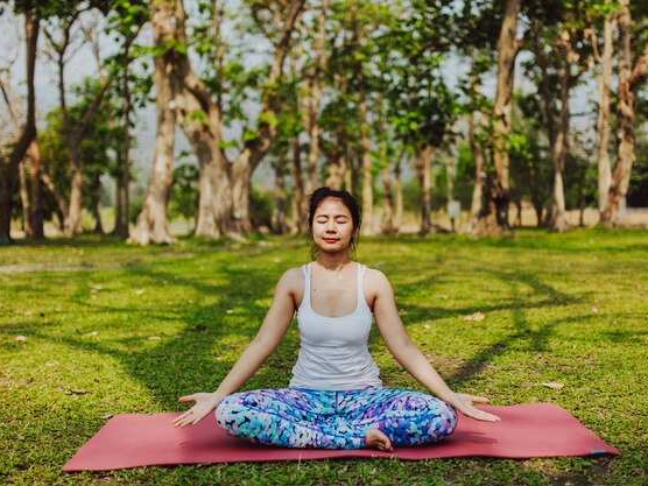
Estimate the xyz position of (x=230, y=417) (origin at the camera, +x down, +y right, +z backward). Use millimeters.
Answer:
(836, -449, -3647)

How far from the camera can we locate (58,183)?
155 feet

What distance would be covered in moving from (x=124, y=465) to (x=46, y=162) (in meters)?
44.5

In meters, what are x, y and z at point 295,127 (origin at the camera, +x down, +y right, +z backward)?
(-3.72, -0.92, -24.58)

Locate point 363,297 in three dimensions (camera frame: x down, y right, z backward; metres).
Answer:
(0.28, 0.20, -3.89)

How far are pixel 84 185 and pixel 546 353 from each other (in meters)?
46.6

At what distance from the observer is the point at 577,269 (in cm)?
1215

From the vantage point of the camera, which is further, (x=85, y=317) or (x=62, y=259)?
(x=62, y=259)

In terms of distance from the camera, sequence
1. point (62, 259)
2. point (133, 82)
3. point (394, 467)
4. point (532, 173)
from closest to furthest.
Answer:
point (394, 467), point (62, 259), point (133, 82), point (532, 173)

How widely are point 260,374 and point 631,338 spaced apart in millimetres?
3182

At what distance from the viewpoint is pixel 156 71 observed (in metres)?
19.5

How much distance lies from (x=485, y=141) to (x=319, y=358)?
51.4ft

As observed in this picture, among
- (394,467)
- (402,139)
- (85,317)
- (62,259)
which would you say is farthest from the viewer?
(402,139)

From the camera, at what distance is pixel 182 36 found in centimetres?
1930

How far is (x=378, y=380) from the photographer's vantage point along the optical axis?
4.02 metres

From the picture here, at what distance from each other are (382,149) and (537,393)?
19.2 m

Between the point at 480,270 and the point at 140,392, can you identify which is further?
the point at 480,270

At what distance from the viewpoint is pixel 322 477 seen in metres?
3.32

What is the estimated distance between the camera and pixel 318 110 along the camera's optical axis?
109ft

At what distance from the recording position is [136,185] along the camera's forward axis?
72.6 metres

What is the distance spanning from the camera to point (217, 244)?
2042 centimetres

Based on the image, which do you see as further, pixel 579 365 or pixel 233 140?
pixel 233 140

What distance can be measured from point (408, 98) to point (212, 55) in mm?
10372
